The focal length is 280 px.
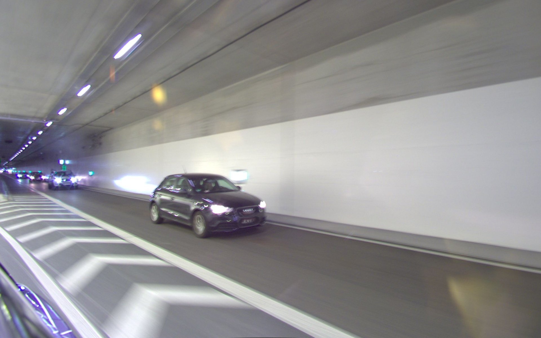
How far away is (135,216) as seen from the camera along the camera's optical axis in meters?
10.8

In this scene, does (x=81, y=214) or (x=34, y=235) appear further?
(x=81, y=214)

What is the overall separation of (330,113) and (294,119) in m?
1.33

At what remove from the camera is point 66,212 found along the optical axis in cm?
1216

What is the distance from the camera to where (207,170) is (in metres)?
12.6

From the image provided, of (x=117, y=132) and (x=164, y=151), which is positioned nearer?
(x=164, y=151)

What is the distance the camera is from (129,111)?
15363 millimetres

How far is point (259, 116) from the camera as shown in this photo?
33.2 ft

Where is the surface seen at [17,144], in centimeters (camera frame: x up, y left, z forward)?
(260, 2884, 3254)

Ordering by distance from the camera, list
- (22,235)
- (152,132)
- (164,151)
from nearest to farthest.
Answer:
(22,235)
(164,151)
(152,132)

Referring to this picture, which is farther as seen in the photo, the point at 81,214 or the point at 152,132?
the point at 152,132

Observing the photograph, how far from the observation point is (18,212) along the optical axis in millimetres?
12505

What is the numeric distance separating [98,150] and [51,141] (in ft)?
20.0

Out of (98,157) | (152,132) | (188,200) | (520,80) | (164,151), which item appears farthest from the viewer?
(98,157)

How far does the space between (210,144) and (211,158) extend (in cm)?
61

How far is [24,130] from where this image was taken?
2172 cm

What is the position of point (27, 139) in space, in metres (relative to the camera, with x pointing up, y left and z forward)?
(2.69, 23.47, 27.61)

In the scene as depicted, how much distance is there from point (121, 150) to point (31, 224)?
13.1m

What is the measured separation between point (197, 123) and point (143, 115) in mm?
4861

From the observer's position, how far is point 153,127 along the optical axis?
56.3 feet

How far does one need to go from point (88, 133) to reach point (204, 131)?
1566 centimetres

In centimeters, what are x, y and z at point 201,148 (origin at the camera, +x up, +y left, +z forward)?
(88, 298, 1300)

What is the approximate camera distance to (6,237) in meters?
7.32
